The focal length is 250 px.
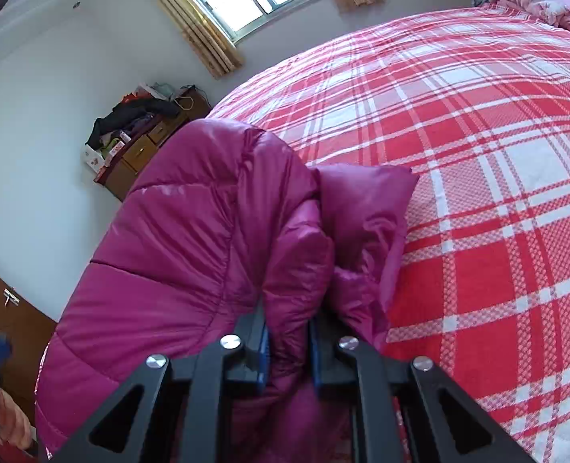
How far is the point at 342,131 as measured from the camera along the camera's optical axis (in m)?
0.25

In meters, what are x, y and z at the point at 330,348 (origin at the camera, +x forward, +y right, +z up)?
(0.081, 0.016, -0.042)

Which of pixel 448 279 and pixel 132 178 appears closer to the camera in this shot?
pixel 448 279

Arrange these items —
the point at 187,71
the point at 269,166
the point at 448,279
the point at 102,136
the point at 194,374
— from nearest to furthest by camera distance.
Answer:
the point at 194,374 < the point at 448,279 < the point at 269,166 < the point at 102,136 < the point at 187,71

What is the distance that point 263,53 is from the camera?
1693 millimetres

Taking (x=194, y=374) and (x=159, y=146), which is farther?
(x=159, y=146)

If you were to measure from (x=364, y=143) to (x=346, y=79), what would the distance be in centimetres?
23.0

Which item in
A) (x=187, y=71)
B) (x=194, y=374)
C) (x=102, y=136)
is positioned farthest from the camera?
(x=187, y=71)

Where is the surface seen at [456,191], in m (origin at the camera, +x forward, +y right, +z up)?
(0.129, 0.109, 0.026)

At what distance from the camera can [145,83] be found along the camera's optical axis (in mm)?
1846

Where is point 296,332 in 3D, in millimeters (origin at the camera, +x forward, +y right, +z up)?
(93, 4, -40)

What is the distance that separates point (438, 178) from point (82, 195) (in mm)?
2316

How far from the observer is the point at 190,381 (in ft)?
0.21

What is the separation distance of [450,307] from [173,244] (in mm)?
159

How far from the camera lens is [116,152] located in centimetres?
139.2

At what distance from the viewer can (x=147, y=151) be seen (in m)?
1.60

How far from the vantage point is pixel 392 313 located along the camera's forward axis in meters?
0.11

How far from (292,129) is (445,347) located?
310 mm

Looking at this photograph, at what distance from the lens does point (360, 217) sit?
0.12 m

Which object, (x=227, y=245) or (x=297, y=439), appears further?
(x=227, y=245)

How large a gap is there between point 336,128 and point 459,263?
0.21 meters

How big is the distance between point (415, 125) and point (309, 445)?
24.8 cm

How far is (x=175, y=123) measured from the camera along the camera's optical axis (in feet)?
6.05
